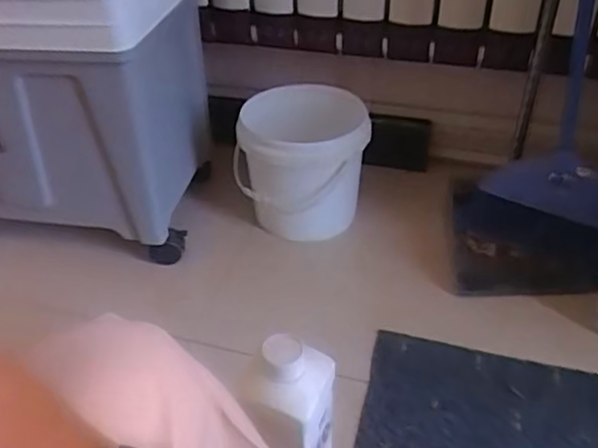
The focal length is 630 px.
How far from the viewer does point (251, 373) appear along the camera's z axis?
58.4 cm

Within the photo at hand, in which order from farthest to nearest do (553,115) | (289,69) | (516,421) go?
(289,69)
(553,115)
(516,421)

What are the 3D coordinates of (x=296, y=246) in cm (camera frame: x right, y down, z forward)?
(-0.5, 4.0, 110.2)

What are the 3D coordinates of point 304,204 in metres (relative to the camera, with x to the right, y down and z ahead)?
(0.009, -0.033, 1.054)

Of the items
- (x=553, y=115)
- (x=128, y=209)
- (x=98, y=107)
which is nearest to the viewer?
(x=98, y=107)

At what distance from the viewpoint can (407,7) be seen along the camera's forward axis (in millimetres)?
1078

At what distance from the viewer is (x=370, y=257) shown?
1052 millimetres

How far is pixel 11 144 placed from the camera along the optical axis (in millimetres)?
931

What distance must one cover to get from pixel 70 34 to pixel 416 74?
630 millimetres

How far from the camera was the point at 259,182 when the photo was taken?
1057 mm

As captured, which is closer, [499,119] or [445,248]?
[445,248]

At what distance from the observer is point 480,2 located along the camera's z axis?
1.07 metres

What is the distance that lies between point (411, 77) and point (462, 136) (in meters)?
0.21

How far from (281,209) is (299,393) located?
0.53 m

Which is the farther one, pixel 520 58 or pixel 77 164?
pixel 520 58

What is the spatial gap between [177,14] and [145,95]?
0.18 meters

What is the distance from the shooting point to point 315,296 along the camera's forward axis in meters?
1.00

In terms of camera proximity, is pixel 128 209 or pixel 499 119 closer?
pixel 128 209

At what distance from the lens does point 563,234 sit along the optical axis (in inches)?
40.51

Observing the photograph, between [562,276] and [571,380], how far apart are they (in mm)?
241

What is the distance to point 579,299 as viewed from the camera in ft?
3.04

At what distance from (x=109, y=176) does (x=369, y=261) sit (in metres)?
0.44

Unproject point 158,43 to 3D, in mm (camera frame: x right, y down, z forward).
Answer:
(-242, -312, 1083)
